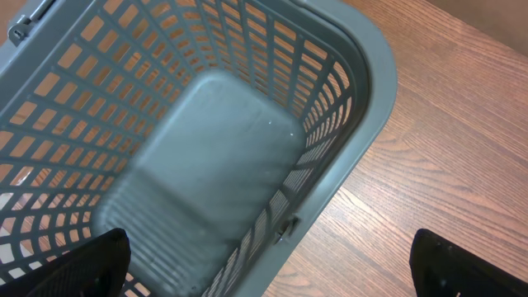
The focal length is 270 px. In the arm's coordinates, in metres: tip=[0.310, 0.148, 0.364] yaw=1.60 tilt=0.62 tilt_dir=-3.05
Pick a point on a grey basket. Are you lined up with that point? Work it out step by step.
Grey basket: at (246, 83)
Going straight down, the gripper lands at: (274, 203)
Offset right in the image: about -0.049 m
Offset up in the image: about 0.205 m
Image right, in the arm's axes = (cos(yaw), sin(yaw)) = (cos(1.60), sin(1.60)) = (-0.029, 1.000)
Image up, in the arm's axes = (-sin(yaw), cos(yaw)) = (-1.000, -0.029)
Move = offset right * image right + offset up * image up = -0.049 * (-0.029, 1.000) + 0.205 * (-1.000, -0.029) = (-0.204, -0.055) m
Goal = tip + move = (0.310, 0.148) + (-0.204, -0.055) = (0.106, 0.093) m
Distance to move = sqrt((-0.204)^2 + (-0.055)^2) = 0.211 m
Lined up (within 0.02 m)? 0.211 >= 0.02, so no
